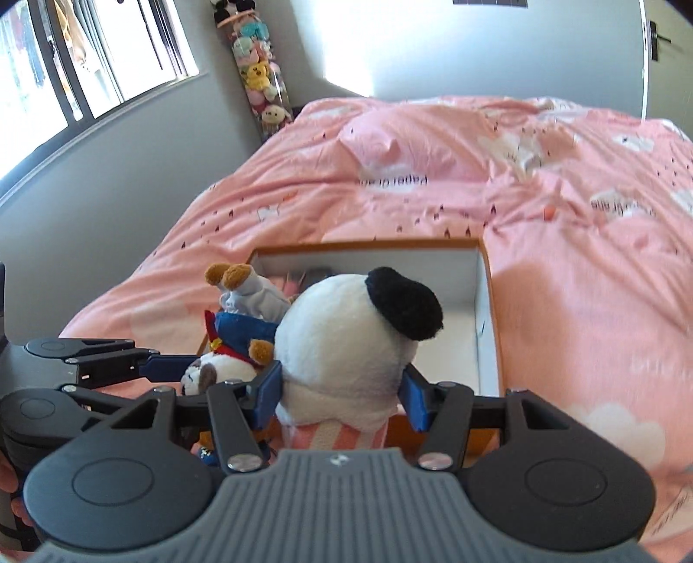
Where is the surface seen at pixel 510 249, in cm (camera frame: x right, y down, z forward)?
(21.8, -5.6, 37.5)

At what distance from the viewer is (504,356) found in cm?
30.6

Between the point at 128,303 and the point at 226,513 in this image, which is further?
the point at 128,303

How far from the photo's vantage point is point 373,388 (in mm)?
117

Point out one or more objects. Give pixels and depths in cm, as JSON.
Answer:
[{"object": "black ear", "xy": [406, 303], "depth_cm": 12.4}]

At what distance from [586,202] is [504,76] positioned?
139.4 centimetres

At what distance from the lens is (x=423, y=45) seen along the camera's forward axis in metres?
1.346

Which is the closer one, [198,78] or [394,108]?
[394,108]

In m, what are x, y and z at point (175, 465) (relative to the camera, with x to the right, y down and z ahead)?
(-0.032, 0.034, 0.051)

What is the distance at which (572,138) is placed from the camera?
2.038ft

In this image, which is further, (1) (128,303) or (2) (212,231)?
(2) (212,231)

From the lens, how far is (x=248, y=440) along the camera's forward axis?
2.51 inches

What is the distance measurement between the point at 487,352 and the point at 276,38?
2.108m

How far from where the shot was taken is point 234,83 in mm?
1549

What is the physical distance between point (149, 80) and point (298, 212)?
5.049 feet

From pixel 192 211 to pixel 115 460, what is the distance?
2.455 feet

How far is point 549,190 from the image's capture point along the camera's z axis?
0.507 meters

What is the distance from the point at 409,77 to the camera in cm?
151.2
